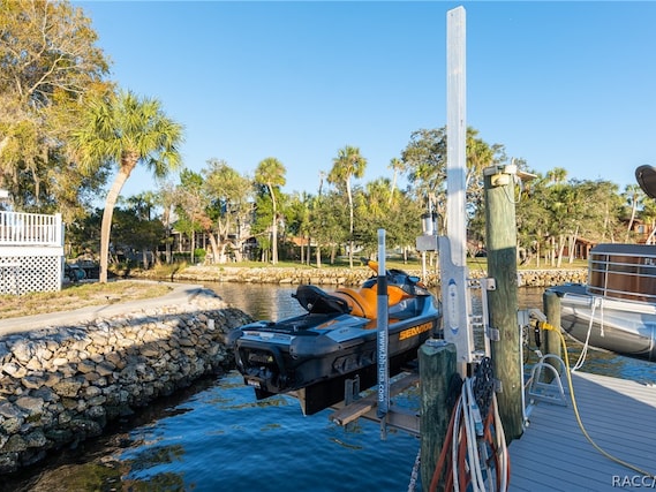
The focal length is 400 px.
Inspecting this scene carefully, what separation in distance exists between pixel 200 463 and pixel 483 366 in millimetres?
4658

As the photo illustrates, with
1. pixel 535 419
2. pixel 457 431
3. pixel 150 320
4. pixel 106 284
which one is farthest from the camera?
pixel 106 284

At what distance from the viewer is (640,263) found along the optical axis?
20.4ft

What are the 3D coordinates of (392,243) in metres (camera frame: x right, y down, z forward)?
(5.58, -0.20, 34.48)

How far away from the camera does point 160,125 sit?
1668 centimetres

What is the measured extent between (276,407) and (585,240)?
49.5 metres

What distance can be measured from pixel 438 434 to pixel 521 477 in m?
0.80

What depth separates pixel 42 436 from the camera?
620cm

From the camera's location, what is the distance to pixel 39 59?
61.0 feet

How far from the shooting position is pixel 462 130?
397cm

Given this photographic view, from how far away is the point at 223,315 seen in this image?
13.8 m

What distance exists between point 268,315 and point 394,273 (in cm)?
1220

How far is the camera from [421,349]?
132 inches

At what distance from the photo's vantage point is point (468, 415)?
10.00 feet

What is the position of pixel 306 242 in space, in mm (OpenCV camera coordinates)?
(-2763, -437, 51020)

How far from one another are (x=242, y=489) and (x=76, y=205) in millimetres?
20430

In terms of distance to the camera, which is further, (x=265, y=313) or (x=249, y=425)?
(x=265, y=313)

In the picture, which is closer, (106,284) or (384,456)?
(384,456)

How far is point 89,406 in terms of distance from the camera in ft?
23.8

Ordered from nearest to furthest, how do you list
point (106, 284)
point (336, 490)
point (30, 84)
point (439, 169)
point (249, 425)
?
point (336, 490), point (249, 425), point (106, 284), point (30, 84), point (439, 169)

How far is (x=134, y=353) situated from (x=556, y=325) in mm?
8539

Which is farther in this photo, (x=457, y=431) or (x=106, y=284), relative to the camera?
(x=106, y=284)

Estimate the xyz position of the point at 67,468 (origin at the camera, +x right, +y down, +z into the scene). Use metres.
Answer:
(-3.79, 3.24, 5.90)
